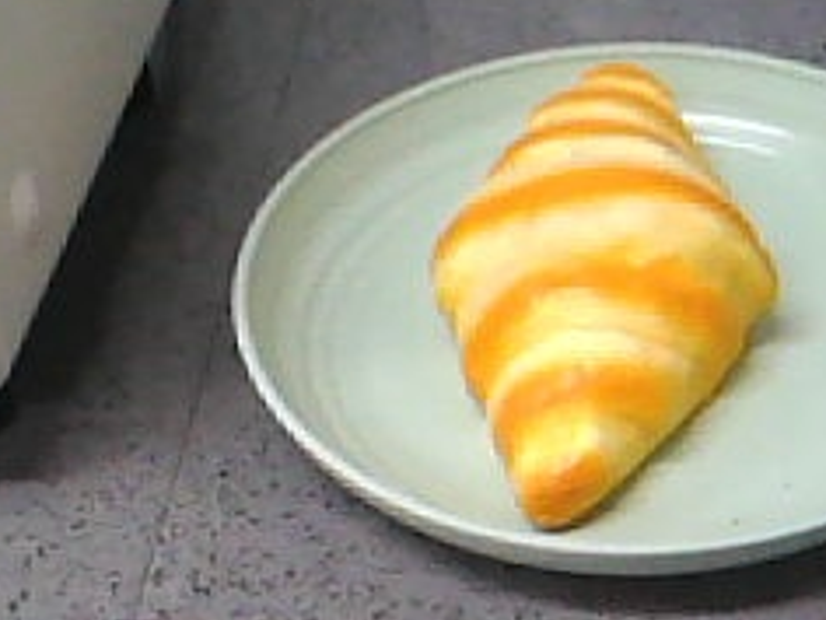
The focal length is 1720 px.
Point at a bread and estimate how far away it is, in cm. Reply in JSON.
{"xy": [603, 278], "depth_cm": 39.3}
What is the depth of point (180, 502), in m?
0.41
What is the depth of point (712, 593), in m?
0.38
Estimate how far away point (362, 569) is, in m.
0.39
